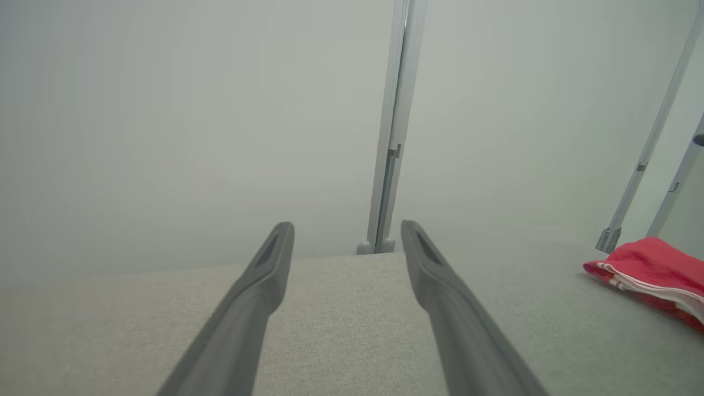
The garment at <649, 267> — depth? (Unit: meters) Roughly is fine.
~0.37 meters
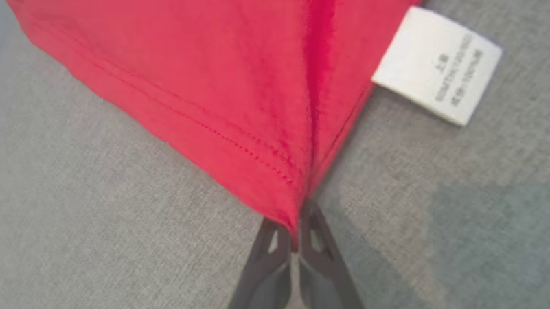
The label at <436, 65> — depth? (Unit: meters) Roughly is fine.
~0.10 meters
